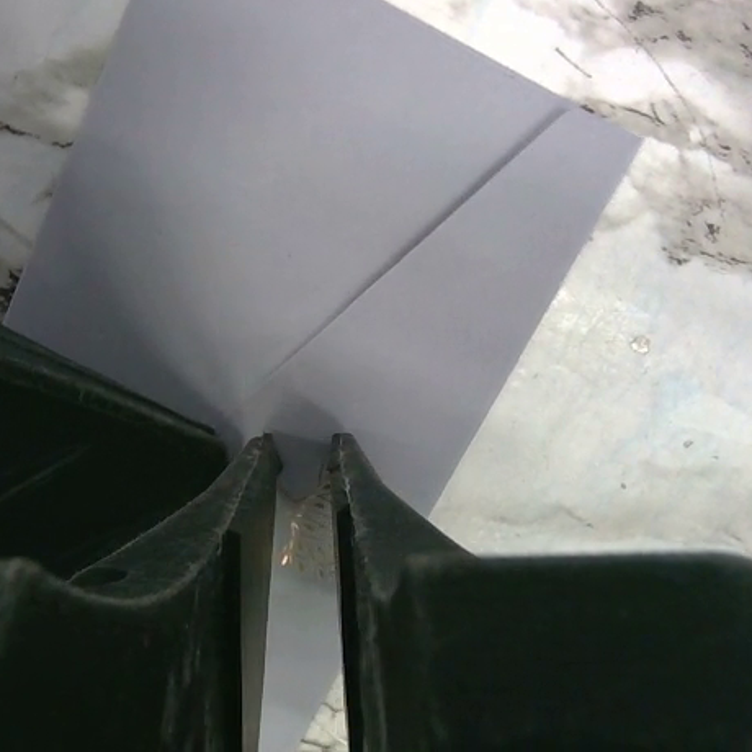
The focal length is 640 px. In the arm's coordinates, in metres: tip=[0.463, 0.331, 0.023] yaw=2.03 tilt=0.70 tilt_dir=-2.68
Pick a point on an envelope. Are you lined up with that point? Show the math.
Envelope: pixel (321, 216)
Going straight down, the gripper lands at: (304, 443)
Gap right in the image ≈ 0.005 m
Gap up in the image ≈ 0.053 m
Image right, in the arm's axes = (cos(yaw), sin(yaw)) = (cos(2.03), sin(2.03)) = (-0.443, 0.896)
Image up, in the arm's axes = (-sin(yaw), cos(yaw)) = (-0.896, -0.443)
Move = gap right × image right + gap up × image up = 0.005 × (-0.443, 0.896) + 0.053 × (-0.896, -0.443) = (-0.050, -0.019) m
New position = tip + move = (0.463, 0.331) + (-0.050, -0.019) = (0.413, 0.312) m
Length of the move = √((-0.050)² + (-0.019)²) = 0.053 m
Lined up (within 0.02 m)? 0.053 ≥ 0.02, so no
